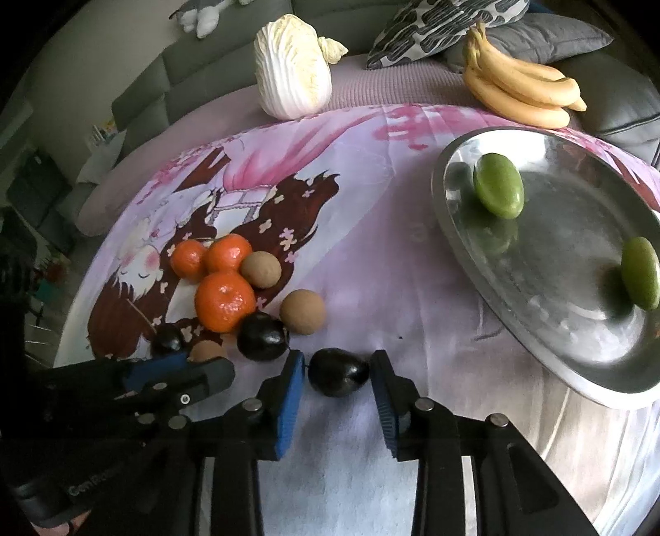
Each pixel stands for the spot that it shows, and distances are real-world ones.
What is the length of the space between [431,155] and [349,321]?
0.542 ft

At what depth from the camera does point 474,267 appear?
4.02 inches

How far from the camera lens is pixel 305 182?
21.7 centimetres

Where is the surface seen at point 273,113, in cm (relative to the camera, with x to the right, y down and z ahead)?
(-9.6, -27.5, 31.5)

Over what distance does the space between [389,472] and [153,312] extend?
0.231 m

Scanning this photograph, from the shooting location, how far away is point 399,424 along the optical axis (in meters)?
0.073

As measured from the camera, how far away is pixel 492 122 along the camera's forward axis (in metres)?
0.201

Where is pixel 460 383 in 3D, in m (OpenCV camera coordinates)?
(0.062, 0.046, 0.107)

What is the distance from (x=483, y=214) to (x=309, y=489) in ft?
0.659

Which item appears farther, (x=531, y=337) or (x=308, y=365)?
(x=308, y=365)

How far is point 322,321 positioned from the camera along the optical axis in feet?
0.464

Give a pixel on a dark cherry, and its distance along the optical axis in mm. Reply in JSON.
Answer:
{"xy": [338, 371], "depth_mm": 116}

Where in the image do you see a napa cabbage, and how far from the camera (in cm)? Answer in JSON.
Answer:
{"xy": [291, 78], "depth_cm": 26.0}

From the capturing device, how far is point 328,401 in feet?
0.401

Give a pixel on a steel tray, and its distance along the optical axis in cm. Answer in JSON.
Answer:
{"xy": [495, 264], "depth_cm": 13.1}

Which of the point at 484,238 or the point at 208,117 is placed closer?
the point at 484,238

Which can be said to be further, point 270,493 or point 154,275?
point 154,275

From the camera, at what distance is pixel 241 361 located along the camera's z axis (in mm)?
149

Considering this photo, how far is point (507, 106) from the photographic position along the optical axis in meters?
0.197

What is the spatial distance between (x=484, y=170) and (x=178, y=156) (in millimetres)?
549
